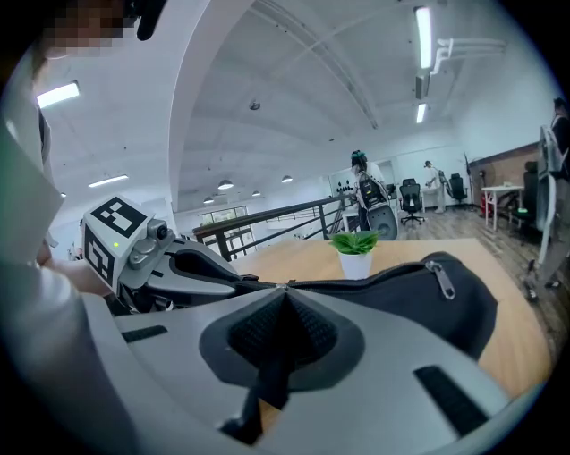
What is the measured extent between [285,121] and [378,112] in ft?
9.763

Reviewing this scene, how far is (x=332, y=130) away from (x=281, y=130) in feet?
6.639

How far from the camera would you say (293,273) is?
0.521m

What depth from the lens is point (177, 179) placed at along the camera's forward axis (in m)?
2.350

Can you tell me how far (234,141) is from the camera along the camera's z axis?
3.815 meters

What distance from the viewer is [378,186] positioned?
4.390 feet

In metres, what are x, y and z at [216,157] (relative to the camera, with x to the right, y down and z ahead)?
(-2.443, -2.490, 4.225)

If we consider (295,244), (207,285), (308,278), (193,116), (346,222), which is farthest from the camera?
(193,116)

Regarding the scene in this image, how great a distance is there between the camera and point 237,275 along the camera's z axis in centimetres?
16.4

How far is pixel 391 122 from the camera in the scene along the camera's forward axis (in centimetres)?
330.9

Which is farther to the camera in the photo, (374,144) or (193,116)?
(374,144)

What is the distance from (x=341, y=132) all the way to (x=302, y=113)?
2267 millimetres

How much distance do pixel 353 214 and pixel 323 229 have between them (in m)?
0.567

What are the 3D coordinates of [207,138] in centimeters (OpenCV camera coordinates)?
(-229.8, -261.9, 321.3)

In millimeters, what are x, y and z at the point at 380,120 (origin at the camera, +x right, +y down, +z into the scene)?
(3327, -3714, 3320)

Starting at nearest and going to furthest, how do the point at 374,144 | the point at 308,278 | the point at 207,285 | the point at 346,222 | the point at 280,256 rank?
the point at 207,285 < the point at 308,278 < the point at 280,256 < the point at 346,222 < the point at 374,144

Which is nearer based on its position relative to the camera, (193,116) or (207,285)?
(207,285)

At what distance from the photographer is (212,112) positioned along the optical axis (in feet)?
7.836

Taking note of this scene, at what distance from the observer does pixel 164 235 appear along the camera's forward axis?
0.137 metres

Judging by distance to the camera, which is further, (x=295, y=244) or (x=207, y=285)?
(x=295, y=244)

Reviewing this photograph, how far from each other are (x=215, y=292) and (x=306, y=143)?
6.130 meters

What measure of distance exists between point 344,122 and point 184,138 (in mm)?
4919

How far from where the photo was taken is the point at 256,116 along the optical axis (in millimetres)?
2991
